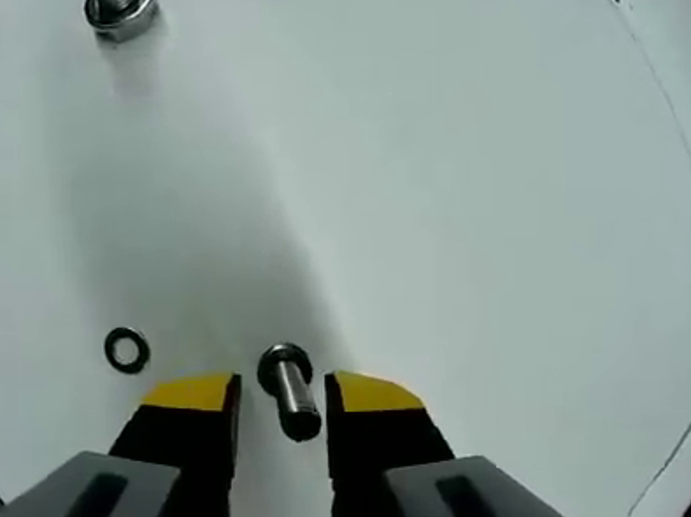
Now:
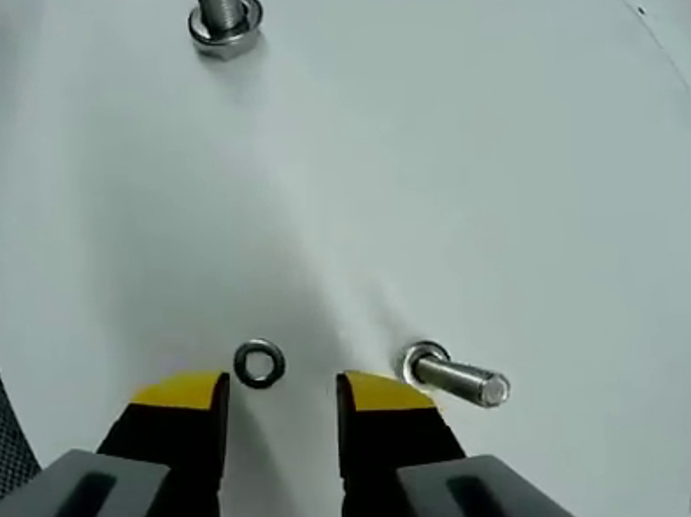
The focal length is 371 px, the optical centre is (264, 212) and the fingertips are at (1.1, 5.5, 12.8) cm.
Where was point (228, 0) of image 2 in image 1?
out of view
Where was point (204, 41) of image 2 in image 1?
[95, 23]
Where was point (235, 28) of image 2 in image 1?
[128, 9]
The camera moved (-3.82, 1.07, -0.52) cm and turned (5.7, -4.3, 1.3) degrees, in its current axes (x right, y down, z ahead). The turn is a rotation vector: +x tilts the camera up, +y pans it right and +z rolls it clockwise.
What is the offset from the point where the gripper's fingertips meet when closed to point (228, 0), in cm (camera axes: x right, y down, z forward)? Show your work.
In image 1: out of view, so can't triangulate
Depth ≈ 14.5 cm
Right of the camera ≈ -1.6 cm
Down from the camera ≈ -9.4 cm
From the fingertips = (right, down, depth) − fingertips = (-1.6, -9.4, 14.5) − (1.1, 5.5, 12.8) = (-2.7, -14.9, 1.7) cm
Between the fingers? no
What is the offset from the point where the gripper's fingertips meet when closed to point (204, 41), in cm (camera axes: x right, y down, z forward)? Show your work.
In image 1: (95, 23)
Lens distortion: too large to triangulate
Depth ≈ 16.0 cm
Right of the camera ≈ -2.8 cm
Down from the camera ≈ -8.1 cm
From the fingertips = (right, down, depth) − fingertips = (-2.8, -8.1, 16.0) − (1.1, 5.5, 12.8) = (-3.9, -13.6, 3.2) cm
Between the fingers? no
